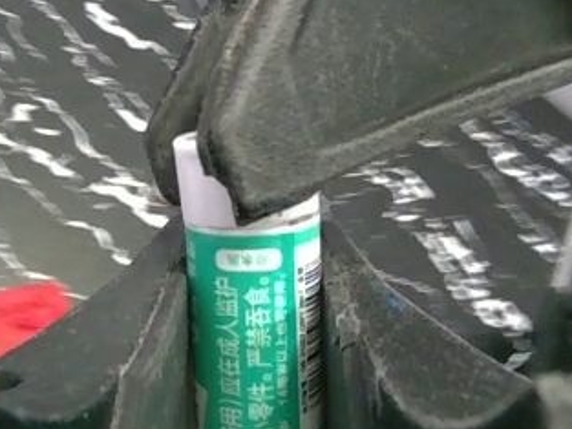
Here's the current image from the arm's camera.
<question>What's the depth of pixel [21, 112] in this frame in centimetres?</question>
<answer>51.2 centimeters</answer>
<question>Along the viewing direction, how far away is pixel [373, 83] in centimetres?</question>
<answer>11.2 centimeters</answer>
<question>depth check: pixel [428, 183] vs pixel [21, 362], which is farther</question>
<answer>pixel [428, 183]</answer>
